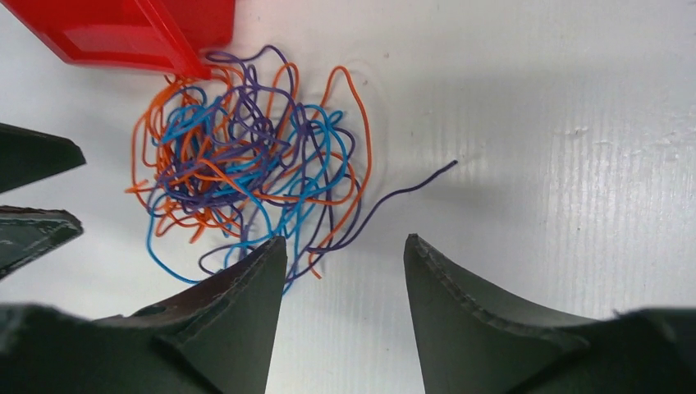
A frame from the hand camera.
How far do the fingertips need to slide left or right to match up with the red bin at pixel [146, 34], in centimetres? No need to be exact. Tell me briefly.
Answer:
About 10 centimeters to the left.
Along the line the hand is pointing, how far ahead of the fingertips does the red bin lie, in centimetres? No need to be exact. Tell me briefly.
Answer:
Something like 10 centimeters.
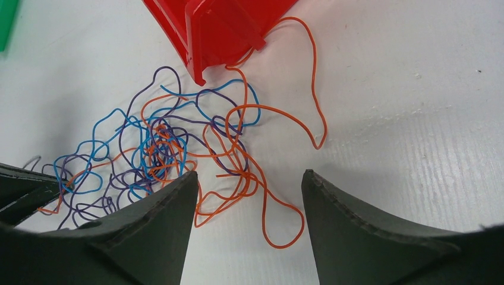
Along the line the hand is pointing, how far ahead of the fingertips does the red bin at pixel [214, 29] lie, in centimetres? No need to be exact. Tell me briefly.
Answer:
Something like 9 centimeters.
